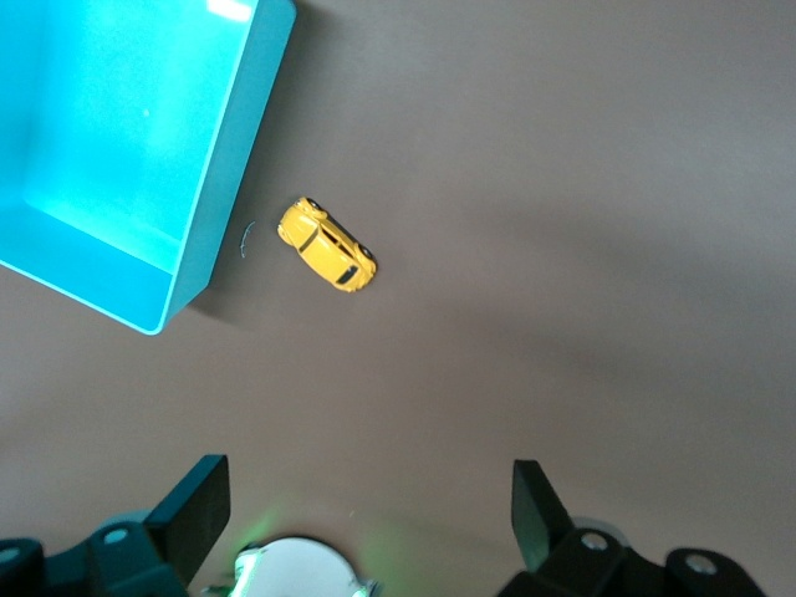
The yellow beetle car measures 5.0 cm across.
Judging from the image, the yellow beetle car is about 10.6 cm long.
